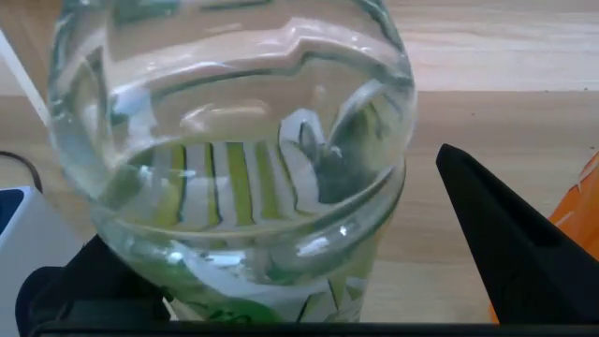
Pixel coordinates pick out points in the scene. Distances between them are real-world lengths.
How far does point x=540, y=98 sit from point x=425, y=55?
Approximately 17.8 centimetres.
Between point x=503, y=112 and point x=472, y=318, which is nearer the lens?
The closer one is point x=472, y=318.
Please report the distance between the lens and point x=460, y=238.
Approximately 25.0 centimetres.
